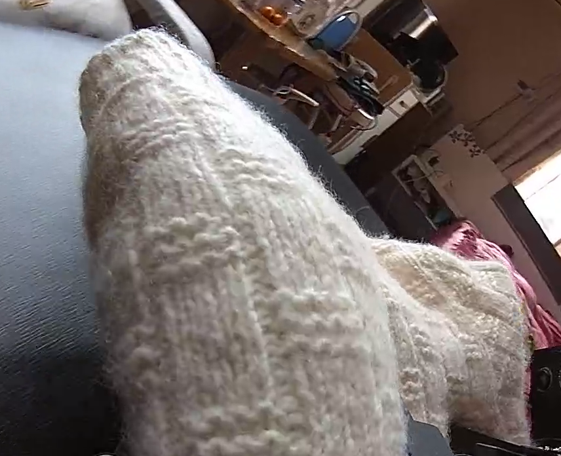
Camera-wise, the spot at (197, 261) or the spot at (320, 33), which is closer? The spot at (197, 261).
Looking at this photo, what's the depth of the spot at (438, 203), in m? Roughly 2.60 metres.
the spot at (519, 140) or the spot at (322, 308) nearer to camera The spot at (322, 308).
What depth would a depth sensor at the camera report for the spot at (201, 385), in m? Roughly 0.07 metres.
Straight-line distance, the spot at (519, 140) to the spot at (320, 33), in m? Roughly 1.69 metres.
